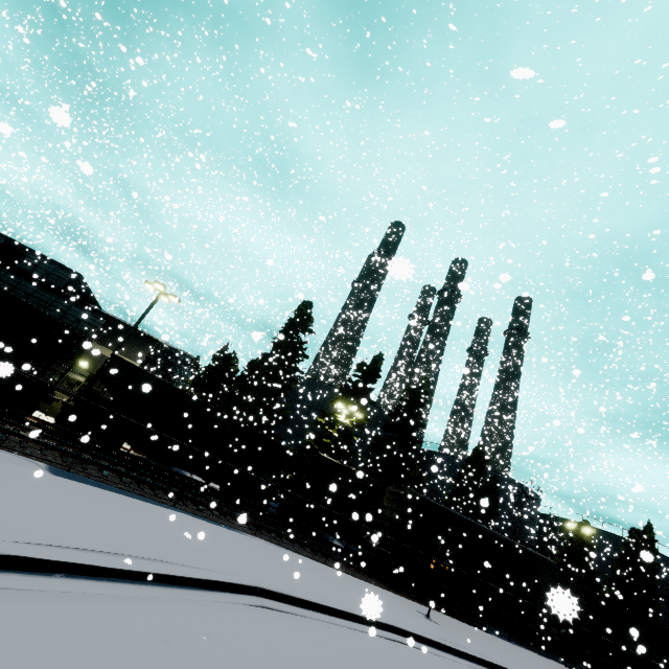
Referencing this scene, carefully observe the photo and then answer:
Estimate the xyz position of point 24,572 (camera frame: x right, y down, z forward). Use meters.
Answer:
(-4.48, 3.44, 4.84)

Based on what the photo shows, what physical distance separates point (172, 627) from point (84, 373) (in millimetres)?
24253

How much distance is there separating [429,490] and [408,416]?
1422cm

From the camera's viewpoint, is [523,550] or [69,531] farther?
[523,550]

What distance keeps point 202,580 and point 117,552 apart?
6.36 ft

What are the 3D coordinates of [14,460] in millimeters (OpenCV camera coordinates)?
(-9496, 3733, 9914)

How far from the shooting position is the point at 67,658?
3.78 meters

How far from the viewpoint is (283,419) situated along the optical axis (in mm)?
33562

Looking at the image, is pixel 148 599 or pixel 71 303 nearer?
pixel 148 599

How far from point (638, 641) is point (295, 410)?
30.1 metres

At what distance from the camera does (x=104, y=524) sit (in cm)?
744

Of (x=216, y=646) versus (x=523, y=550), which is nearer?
(x=216, y=646)

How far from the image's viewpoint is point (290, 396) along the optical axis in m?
37.9

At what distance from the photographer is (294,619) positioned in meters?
8.05

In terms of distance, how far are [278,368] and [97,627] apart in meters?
29.2

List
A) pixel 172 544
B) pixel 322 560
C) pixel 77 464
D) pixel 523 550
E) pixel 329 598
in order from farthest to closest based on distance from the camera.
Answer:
pixel 523 550 → pixel 322 560 → pixel 77 464 → pixel 329 598 → pixel 172 544

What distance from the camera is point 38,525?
5.93m

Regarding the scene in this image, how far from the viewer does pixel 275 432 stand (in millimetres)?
35906

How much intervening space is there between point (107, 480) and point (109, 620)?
28.2 feet

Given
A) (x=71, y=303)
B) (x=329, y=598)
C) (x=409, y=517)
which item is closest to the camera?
(x=329, y=598)

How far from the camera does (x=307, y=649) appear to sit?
680cm

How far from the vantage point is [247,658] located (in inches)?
216

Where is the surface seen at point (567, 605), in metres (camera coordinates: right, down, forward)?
(1.34, 1.56, 1.92)
